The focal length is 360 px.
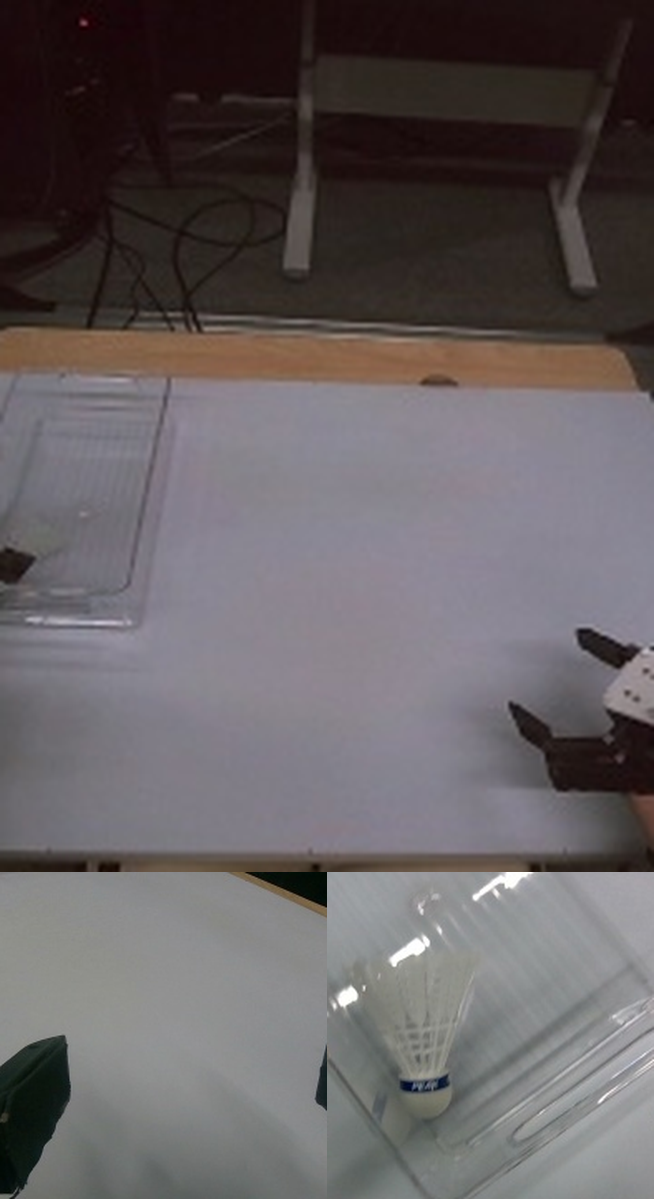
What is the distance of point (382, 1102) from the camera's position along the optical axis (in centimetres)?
19.5

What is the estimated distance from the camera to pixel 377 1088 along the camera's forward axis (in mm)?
195

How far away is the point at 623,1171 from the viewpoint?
0.202 metres

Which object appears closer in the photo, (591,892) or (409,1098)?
(409,1098)

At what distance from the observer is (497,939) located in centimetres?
20.9

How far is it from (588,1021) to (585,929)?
0.054 meters

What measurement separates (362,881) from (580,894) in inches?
5.03

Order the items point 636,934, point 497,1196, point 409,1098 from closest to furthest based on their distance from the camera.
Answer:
point 409,1098 < point 497,1196 < point 636,934

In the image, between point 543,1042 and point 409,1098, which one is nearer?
point 409,1098

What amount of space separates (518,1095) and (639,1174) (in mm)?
78

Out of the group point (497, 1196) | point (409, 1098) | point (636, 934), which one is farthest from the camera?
point (636, 934)

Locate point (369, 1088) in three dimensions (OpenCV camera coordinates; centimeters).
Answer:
(-6.8, 3.0, 19.5)

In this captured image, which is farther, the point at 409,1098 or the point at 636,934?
the point at 636,934

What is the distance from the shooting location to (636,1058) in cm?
20.9

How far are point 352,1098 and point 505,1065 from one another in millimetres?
87

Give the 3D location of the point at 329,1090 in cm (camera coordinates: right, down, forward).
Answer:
(-9.0, 3.1, 19.3)

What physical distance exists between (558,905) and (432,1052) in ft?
0.377

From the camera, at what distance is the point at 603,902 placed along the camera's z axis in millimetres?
217

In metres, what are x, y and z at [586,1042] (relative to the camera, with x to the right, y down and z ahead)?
(0.053, 0.004, 0.207)

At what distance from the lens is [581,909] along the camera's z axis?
215mm

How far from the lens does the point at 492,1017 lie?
20.4 cm

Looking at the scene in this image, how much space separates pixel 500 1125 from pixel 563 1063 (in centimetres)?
4.9

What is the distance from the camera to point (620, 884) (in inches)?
8.60
